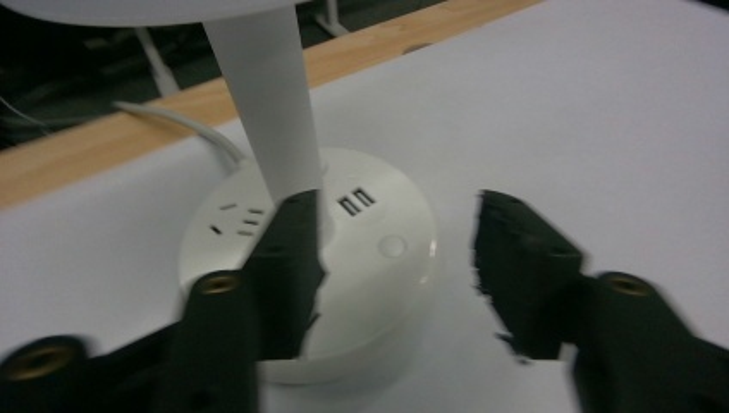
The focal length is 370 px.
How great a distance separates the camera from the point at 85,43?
148.9 cm

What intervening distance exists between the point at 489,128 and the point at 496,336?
0.146m

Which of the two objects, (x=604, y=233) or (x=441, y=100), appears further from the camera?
(x=441, y=100)

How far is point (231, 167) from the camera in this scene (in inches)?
9.41

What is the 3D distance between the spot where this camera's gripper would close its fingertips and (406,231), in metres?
0.054

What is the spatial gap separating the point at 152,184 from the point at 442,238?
0.591 feet

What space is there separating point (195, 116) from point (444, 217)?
22.7 centimetres

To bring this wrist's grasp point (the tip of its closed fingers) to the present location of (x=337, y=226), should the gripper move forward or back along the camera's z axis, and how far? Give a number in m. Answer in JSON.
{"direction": "forward", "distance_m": 0.056}

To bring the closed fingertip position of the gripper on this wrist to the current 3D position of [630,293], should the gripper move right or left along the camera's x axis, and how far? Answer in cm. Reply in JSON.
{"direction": "right", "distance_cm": 3.9}

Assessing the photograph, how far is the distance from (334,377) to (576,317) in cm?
10.1

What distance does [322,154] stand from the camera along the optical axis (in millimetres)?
200

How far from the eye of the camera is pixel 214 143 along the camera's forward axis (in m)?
0.256

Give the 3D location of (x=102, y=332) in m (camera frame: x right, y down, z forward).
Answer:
(-0.122, 0.058, 0.172)

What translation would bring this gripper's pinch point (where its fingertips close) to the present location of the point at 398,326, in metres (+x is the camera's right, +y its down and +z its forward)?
(0.003, 0.039, 0.030)

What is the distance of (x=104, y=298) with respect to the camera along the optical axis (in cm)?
18.3

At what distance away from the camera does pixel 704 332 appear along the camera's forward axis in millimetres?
162

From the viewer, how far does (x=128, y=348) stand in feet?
0.210

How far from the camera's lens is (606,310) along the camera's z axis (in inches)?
2.51

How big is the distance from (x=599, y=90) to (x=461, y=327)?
22.3 centimetres

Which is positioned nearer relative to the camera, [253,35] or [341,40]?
[253,35]

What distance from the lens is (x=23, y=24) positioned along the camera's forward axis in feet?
4.410

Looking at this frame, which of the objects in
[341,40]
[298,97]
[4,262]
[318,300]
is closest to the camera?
[298,97]

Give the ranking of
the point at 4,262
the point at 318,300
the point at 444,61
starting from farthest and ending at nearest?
the point at 444,61, the point at 4,262, the point at 318,300

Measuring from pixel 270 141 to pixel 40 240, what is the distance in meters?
0.182

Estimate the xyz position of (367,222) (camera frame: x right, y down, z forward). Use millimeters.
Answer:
(1, 7, 170)

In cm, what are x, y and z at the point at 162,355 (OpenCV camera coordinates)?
(-3.6, 2.6, 6.6)

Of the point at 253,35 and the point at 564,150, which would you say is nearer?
the point at 253,35
